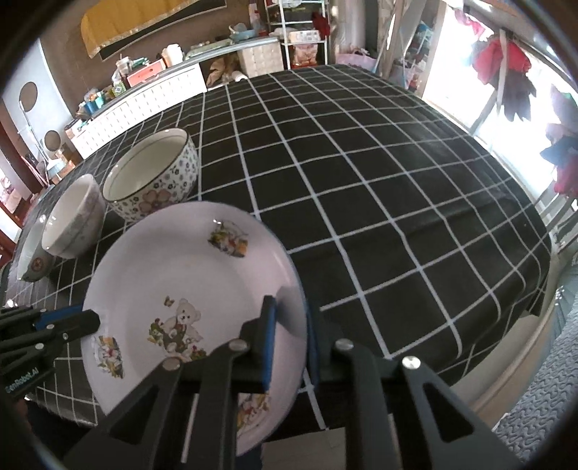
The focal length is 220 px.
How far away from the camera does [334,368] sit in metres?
0.070

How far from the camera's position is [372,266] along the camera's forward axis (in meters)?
0.155

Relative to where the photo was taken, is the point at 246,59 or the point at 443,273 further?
the point at 246,59

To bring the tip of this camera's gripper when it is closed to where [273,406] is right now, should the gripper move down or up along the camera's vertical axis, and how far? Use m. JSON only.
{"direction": "down", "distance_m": 0.049}

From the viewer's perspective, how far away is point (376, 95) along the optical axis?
0.310 meters

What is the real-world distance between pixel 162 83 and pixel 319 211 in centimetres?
163.5

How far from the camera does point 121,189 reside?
0.171 m

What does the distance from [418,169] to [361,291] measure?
0.518 ft

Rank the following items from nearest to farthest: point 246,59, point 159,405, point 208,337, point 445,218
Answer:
1. point 159,405
2. point 208,337
3. point 445,218
4. point 246,59

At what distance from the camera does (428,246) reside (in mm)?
157

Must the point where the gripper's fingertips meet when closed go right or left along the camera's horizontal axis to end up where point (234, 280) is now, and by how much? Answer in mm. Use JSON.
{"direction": "left", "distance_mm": 40}

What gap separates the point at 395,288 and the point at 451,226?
90mm

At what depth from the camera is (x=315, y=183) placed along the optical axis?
20.4cm

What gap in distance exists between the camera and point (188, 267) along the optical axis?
0.159m

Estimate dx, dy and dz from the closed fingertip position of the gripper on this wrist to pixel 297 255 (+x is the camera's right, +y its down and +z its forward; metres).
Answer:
(0.004, -0.028, 0.038)

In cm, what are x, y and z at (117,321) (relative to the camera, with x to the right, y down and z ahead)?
(-14.2, 6.3, 13.2)

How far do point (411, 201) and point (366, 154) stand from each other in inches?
3.00

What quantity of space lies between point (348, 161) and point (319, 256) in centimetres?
11.7

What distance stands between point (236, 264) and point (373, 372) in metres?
0.116

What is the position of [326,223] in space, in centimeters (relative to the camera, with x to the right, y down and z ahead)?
(3.0, -1.7, 17.9)

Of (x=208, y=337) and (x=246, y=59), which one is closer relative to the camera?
(x=208, y=337)

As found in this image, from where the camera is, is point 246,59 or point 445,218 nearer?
point 445,218

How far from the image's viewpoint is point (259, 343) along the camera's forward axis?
0.264 ft

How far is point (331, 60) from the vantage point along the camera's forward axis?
4.137 feet

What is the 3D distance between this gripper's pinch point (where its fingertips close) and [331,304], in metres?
0.032

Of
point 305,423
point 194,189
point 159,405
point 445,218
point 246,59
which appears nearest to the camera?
point 159,405

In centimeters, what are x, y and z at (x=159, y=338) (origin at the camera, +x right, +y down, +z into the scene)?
(-9.9, 7.1, 13.5)
